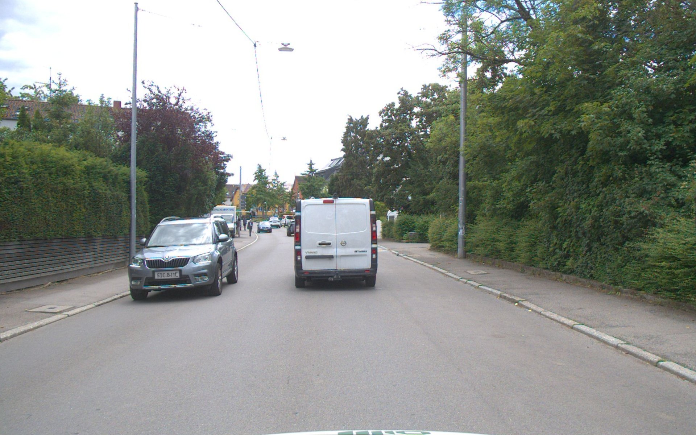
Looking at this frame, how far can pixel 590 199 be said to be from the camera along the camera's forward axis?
12.9 meters

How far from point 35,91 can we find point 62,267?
4390 centimetres

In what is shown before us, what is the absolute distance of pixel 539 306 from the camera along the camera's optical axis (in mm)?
10169

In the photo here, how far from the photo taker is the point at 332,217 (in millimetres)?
12363

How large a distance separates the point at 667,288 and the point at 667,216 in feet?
4.77

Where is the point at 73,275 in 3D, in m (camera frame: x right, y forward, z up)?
(-7.15, 14.92, -1.49)

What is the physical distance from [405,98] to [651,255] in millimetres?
34015

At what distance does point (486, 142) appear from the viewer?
68.6ft

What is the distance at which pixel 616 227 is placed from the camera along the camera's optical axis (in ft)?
39.2

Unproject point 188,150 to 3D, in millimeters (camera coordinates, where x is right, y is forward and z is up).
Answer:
(-6726, 23812, 2437)

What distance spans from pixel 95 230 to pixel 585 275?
12569mm

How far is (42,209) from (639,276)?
1244 cm

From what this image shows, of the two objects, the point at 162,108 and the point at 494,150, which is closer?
the point at 494,150

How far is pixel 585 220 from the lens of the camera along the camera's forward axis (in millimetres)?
12934

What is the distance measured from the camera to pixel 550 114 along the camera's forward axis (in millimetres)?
13873

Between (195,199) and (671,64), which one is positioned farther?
(195,199)

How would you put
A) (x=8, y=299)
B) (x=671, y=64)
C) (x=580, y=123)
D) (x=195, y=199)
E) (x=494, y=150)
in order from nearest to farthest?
(x=8, y=299) → (x=580, y=123) → (x=671, y=64) → (x=494, y=150) → (x=195, y=199)

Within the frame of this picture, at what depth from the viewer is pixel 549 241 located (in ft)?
50.3

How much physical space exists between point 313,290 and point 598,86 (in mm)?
7665

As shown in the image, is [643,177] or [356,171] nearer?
[643,177]

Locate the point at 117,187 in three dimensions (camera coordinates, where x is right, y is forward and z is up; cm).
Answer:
(-731, 1813, 77)

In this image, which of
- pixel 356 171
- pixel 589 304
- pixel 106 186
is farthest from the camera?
pixel 356 171

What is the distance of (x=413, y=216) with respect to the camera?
39.4 m
